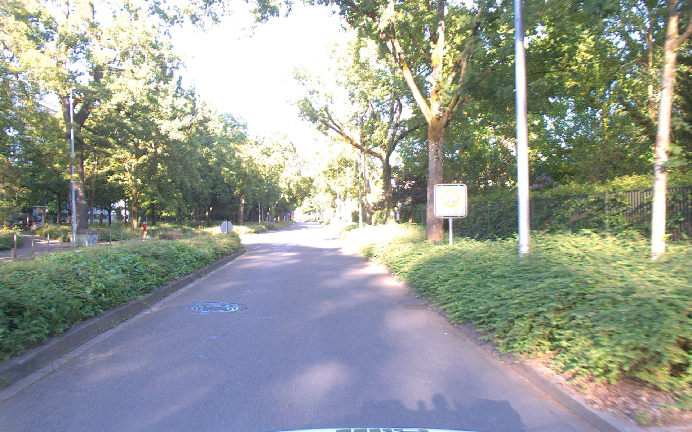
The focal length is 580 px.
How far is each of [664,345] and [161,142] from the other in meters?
42.0

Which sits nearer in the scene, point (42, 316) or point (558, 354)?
point (558, 354)

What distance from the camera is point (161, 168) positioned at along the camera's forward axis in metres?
51.5

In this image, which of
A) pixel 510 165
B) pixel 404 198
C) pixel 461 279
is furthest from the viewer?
pixel 404 198

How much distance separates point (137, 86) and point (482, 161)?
21037mm

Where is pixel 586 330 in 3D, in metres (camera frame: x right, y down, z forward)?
(2.12, 1.01, 5.24)

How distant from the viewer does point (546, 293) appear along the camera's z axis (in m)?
6.00

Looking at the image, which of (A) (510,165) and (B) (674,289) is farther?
(A) (510,165)

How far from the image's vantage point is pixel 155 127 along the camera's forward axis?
129 feet

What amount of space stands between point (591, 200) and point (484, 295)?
965cm

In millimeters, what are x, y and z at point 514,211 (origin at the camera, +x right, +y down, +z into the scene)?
(6193, -54, 22086)

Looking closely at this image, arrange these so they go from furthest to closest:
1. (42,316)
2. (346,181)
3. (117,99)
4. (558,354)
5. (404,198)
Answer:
1. (346,181)
2. (404,198)
3. (117,99)
4. (42,316)
5. (558,354)

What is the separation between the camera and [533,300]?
20.0 ft

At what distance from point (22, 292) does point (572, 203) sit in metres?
15.3

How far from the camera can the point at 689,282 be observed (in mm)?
5032

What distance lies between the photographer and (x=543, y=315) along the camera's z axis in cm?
597

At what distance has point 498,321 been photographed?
6620 mm

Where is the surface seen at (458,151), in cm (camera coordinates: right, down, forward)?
(677, -371, 3676)

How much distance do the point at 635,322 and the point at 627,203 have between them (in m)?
10.4

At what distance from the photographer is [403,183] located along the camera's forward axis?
47.3 metres

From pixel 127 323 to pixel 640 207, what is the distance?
39.5 ft

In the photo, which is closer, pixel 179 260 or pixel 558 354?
pixel 558 354

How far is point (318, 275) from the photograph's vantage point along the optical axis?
15.9m
